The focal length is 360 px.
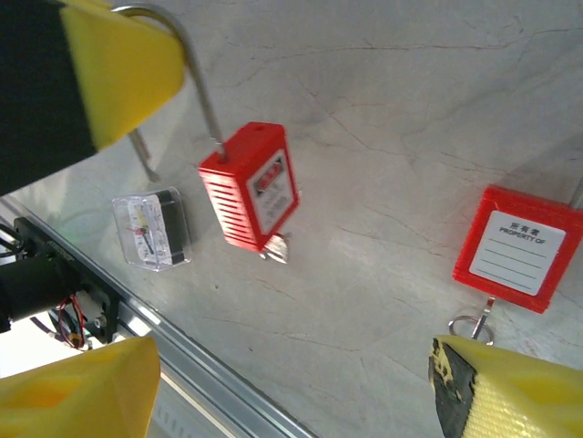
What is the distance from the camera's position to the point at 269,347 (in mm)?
267

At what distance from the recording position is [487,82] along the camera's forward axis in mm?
160

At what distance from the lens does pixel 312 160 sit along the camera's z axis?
0.703ft

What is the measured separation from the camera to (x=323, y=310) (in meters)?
0.23

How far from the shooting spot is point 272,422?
28.3 cm

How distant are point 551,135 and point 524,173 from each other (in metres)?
0.02

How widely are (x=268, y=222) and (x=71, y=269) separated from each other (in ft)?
1.08

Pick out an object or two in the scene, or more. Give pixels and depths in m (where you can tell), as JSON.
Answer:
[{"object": "red plastic padlock", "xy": [250, 187], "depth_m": 0.144}, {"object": "small ring", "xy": [474, 319]}, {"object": "short silver key", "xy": [274, 247]}, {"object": "white label", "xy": [519, 247], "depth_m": 0.149}, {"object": "small clear plastic box", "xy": [150, 229]}]

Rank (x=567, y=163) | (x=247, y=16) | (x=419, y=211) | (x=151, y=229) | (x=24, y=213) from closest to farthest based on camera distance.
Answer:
(x=567, y=163), (x=419, y=211), (x=247, y=16), (x=151, y=229), (x=24, y=213)

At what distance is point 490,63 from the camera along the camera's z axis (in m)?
0.16

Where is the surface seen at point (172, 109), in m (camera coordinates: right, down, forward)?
(-0.086, -0.082, 0.267)

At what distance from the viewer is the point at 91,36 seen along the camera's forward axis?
8.4 centimetres

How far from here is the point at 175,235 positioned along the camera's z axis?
27.1 centimetres

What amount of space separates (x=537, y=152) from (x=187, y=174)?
22.1 centimetres

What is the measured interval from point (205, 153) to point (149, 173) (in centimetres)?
6.7

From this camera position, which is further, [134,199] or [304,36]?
[134,199]

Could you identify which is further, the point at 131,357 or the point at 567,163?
the point at 567,163

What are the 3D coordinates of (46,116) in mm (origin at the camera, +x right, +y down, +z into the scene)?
(-59, -25, 87)
